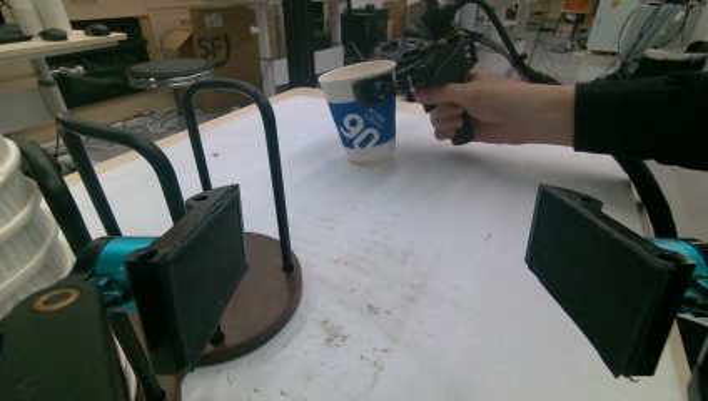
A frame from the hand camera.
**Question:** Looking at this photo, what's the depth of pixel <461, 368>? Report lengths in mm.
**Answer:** Approximately 197 millimetres.

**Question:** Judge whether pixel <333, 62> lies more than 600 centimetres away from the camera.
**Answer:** Nope.

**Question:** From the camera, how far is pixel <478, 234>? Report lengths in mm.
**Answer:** Approximately 300 millimetres.

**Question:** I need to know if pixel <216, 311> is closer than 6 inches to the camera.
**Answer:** Yep.

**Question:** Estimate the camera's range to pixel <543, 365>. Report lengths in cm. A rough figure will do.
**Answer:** Approximately 20 centimetres.

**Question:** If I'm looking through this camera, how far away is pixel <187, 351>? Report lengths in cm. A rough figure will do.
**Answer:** Approximately 7 centimetres.

